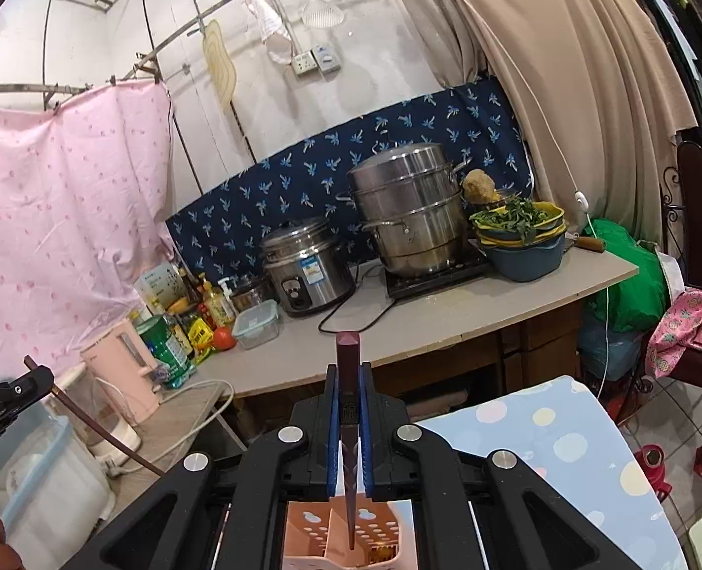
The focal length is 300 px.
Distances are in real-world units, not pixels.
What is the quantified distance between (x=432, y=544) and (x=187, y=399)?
777 millimetres

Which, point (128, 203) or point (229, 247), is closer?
point (128, 203)

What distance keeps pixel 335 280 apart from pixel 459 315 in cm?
40.9

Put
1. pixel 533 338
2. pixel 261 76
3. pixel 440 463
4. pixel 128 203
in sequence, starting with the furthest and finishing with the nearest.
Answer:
pixel 261 76 → pixel 128 203 → pixel 533 338 → pixel 440 463

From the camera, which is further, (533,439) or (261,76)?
(261,76)

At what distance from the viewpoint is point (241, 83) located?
1.019m

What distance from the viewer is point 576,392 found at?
1.153ft

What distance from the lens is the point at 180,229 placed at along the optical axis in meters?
1.157

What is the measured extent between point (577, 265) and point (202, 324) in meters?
1.167

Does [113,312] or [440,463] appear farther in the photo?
[113,312]

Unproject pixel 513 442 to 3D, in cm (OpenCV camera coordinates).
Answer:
(22.2, 21.1, 33.2)

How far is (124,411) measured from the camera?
0.570 meters

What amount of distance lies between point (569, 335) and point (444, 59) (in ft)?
3.450

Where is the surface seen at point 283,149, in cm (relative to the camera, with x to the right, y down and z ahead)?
(-24.4, -49.4, 101.6)

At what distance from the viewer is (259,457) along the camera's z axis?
0.211ft

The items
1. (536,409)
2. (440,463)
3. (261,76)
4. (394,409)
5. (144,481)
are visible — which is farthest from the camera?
(261,76)

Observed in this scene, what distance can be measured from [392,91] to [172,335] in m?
1.169

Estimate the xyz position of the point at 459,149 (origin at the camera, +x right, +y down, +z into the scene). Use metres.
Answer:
(0.384, -0.485, 0.968)

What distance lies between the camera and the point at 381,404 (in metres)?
0.090

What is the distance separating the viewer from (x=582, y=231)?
31.49 inches

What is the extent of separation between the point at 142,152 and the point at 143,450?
109.6 cm

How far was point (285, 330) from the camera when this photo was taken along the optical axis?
89.8 centimetres

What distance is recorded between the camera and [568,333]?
0.689 metres
